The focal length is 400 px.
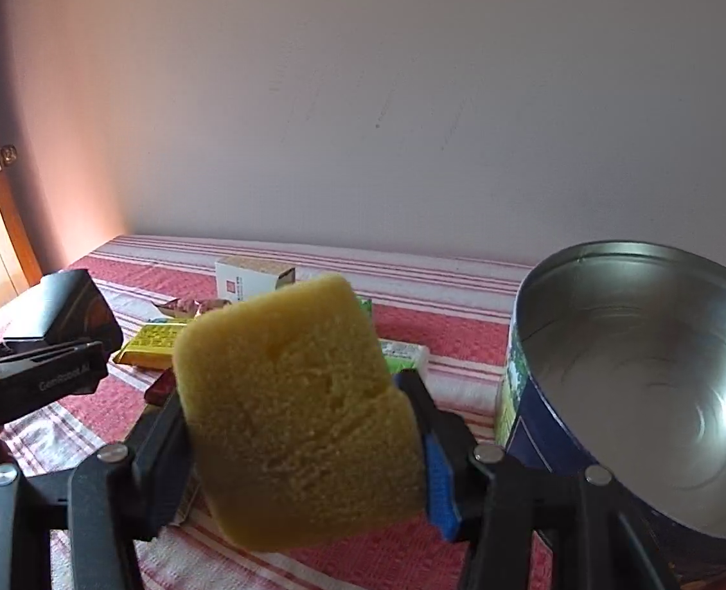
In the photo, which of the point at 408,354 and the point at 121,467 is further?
the point at 408,354

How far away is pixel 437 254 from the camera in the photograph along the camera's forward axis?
0.43 metres

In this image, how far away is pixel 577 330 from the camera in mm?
284

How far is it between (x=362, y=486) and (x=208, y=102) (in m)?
0.48

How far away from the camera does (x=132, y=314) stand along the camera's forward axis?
1.172 ft

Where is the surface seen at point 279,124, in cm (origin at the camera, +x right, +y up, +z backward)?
(-9.2, 19.6, -41.4)

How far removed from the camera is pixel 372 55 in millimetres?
340

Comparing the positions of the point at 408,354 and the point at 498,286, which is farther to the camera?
the point at 498,286

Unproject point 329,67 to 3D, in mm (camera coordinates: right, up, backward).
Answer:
(-27, 236, -360)

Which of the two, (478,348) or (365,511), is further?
(478,348)

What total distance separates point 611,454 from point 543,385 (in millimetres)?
70

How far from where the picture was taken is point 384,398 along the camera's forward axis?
0.09 meters

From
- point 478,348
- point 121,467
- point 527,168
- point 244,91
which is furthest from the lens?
point 244,91

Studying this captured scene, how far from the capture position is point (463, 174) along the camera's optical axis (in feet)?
1.23

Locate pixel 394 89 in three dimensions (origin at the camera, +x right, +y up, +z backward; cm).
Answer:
(3.7, 20.3, -35.2)

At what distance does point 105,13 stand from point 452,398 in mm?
676

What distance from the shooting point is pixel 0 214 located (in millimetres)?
539

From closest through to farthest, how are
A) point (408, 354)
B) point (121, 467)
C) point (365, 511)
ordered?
point (121, 467) → point (365, 511) → point (408, 354)

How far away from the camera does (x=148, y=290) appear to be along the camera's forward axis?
39.9 cm

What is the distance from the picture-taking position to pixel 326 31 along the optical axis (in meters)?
0.34

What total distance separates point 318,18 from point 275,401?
39.4 centimetres

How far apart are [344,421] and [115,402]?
0.24m

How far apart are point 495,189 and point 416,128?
0.328ft
